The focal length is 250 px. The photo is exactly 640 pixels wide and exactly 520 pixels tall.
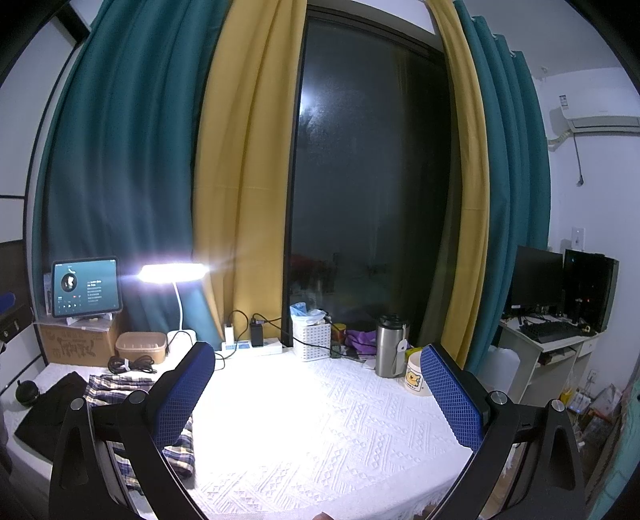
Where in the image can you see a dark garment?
(48, 404)

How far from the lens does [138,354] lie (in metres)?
0.531

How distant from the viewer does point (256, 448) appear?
35.9 centimetres

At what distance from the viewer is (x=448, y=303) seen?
2.665ft

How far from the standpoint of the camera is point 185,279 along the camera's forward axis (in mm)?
532

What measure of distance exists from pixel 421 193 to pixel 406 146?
0.184 metres

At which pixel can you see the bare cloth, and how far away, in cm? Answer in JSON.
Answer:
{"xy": [320, 420], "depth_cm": 45.0}

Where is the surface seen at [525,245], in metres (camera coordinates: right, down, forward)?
(1.041, -0.152, 0.885)

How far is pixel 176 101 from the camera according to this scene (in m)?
0.417

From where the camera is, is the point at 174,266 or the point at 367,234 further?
the point at 367,234

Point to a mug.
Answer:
(416, 376)

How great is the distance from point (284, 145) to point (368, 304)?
0.584 m

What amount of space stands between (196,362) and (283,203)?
58.1 cm

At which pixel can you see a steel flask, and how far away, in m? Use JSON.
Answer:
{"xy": [390, 348], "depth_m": 0.574}

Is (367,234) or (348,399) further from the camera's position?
(367,234)

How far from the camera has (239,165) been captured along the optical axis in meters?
0.576

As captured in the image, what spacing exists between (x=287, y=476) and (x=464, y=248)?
0.814 metres

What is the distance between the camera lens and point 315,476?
0.303 metres

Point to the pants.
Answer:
[116,388]

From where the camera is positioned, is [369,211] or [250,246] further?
[369,211]

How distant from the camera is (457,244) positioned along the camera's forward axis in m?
0.770

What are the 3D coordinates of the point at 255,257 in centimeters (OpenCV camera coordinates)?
(-16.8, -5.0, 66.9)
